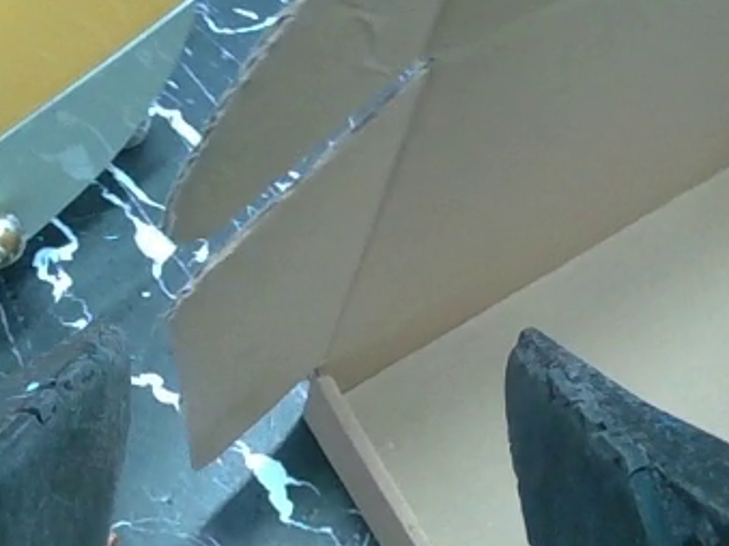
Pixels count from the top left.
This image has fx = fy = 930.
Query: Compare the surface at (383, 26) with the surface at (375, 415): which one is closer to the camera?
Result: the surface at (383, 26)
Query: Find the real distance, not the image one, between the surface at (173, 512) and the surface at (383, 26).
Result: 26 centimetres
Query: is the camera less than 16 centimetres away from the surface at (605, 347)
(Y/N)
Result: N
